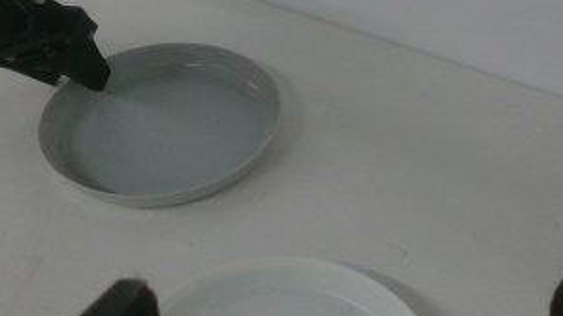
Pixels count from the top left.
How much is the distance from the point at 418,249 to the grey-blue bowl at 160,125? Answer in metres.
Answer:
Straight line: 0.222 metres.
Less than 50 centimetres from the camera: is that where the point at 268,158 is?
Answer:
No
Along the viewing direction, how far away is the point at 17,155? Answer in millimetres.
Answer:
Roughly 653 millimetres from the viewpoint.
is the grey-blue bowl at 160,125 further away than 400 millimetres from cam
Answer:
Yes
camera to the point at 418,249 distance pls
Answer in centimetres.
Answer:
Roughly 57.3 centimetres.
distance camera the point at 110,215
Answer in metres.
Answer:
0.604 metres.
